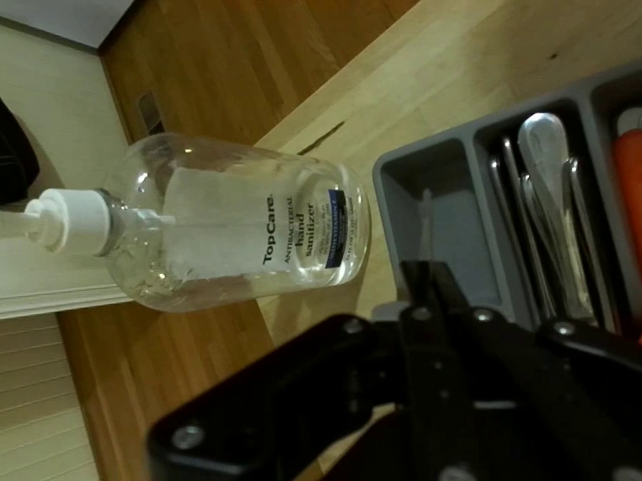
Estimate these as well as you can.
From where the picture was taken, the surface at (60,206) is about 21.2 cm away.
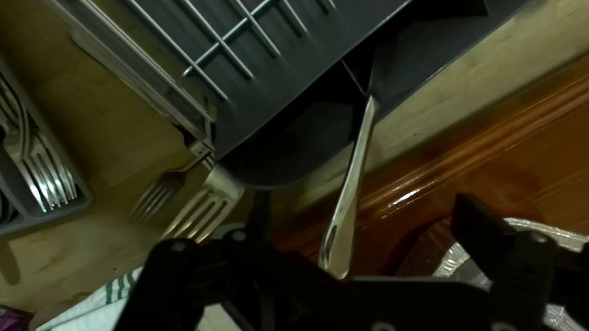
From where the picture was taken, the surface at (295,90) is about 20.9 cm away.
